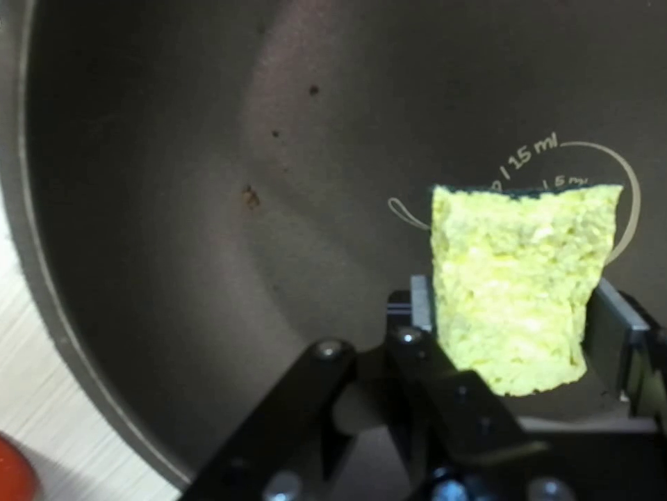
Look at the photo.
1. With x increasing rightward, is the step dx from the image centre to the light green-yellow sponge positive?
Yes.
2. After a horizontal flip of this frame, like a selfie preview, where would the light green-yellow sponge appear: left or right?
Left.
